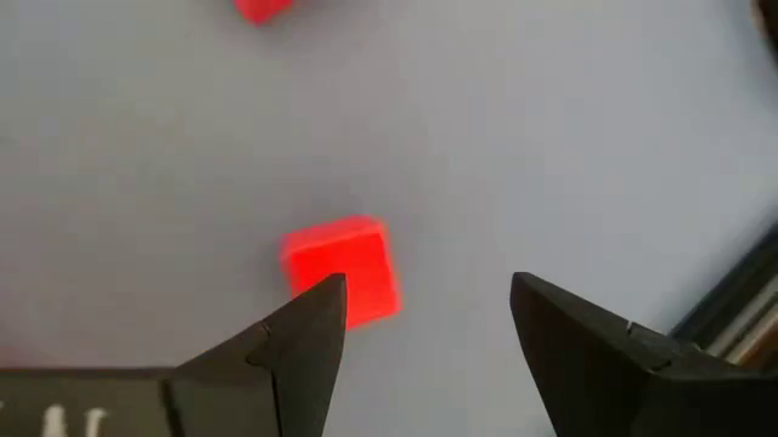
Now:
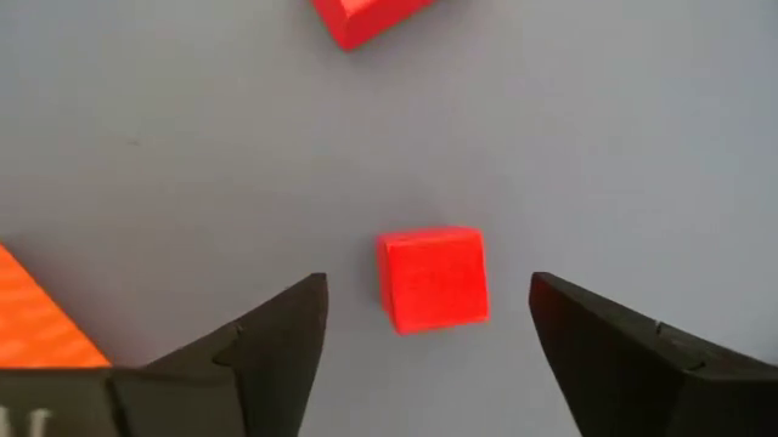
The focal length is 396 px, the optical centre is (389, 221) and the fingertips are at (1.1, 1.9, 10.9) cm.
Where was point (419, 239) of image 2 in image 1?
[327, 236]
